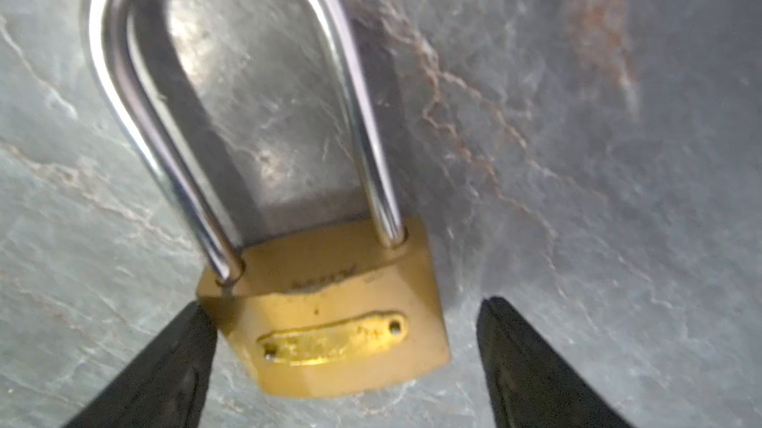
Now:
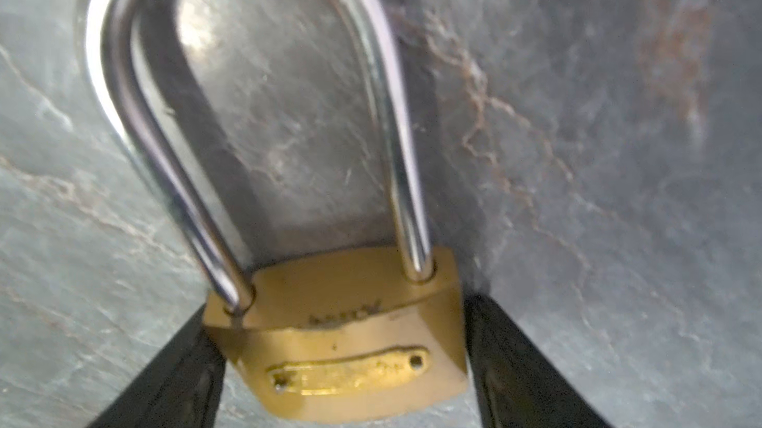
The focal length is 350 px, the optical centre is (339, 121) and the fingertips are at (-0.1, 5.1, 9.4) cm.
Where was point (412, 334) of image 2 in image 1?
[387, 298]
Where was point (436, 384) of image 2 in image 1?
[418, 354]
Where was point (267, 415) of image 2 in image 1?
[264, 401]
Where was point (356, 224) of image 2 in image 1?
[335, 200]
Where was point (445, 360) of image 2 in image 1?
[424, 327]
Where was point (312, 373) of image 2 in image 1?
[298, 341]
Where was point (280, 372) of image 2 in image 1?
[269, 342]
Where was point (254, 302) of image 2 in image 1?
[243, 274]
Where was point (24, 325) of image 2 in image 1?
[30, 317]
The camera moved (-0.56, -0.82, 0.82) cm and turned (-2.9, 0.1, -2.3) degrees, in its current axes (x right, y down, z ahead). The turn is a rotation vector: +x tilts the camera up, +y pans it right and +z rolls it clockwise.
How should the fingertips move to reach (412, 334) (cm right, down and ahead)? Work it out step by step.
Match in image 1: (387, 298)
Lens distortion: small
Without the rotation = (387, 298) rotated by (2.9, -0.1, 2.3) degrees = (379, 278)
Parallax in y = 278 - 334 = -56 px
Pixels from centre = 278 - 121 = 157 px
Depth = (focal length · move down - pixels from centre · move ahead) / parallax = (350 · (-0.82) - 157 · 0.82) / (-56) = (-287 - 128.74) / (-56) = -415.74 / (-56) = 7.4 cm
Right of the camera ≈ 1.5 cm
Down from the camera ≈ 4.2 cm
Offset = (right, down, depth) - fingertips = (1.5, 4.2, 7.4) - (-0.1, 5.1, 9.4) = (1.6, -0.9, -2.0) cm
Would closing now pinch that exact spot? maybe
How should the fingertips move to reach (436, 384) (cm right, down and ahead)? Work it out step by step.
Match in image 1: (418, 354)
Lens distortion: small
Without the rotation = (418, 354) rotated by (2.9, -0.1, 2.3) degrees = (406, 332)
Parallax in y = 332 - 384 = -52 px
Pixels from centre = 332 - 121 = 211 px
Depth = (focal length · move down - pixels from centre · move ahead) / parallax = (350 · (-0.82) - 211 · 0.82) / (-52) = (-287 - 173.02) / (-52) = -460.02 / (-52) = 8.8 cm
Right of the camera ≈ 2.4 cm
Down from the camera ≈ 6.2 cm
Offset = (right, down, depth) - fingertips = (2.4, 6.2, 8.8) - (-0.1, 5.1, 9.4) = (2.5, 1.1, -0.6) cm
Would closing now pinch that exact spot? maybe
